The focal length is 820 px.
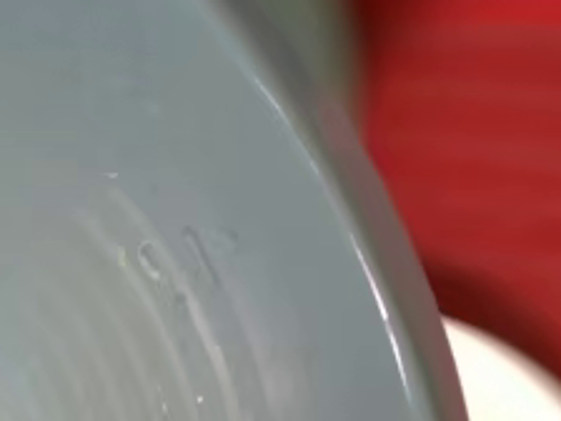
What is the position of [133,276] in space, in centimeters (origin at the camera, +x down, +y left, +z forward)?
(1.0, 2.0, 12.3)

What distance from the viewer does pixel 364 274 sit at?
99 mm

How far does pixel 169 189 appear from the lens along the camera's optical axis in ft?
0.38

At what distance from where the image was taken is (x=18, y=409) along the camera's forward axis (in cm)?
14.3

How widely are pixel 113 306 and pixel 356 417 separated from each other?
4.2 cm

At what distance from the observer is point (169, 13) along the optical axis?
11.0 centimetres

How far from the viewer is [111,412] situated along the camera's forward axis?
0.13m

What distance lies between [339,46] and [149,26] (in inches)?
6.50

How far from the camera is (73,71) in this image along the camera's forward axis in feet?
0.40

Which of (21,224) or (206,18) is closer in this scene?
(206,18)

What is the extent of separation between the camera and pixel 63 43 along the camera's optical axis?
122 mm

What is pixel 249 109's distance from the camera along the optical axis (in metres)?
0.11

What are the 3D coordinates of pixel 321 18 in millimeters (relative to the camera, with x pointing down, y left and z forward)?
(-62, -14, 269)

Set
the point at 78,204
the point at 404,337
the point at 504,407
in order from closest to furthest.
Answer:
the point at 404,337
the point at 78,204
the point at 504,407

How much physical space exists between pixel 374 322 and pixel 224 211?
2.5cm

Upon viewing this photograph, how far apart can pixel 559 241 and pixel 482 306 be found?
33 millimetres

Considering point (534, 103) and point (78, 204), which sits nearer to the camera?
point (78, 204)

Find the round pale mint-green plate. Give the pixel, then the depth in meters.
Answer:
(6, 286), 0.139 meters
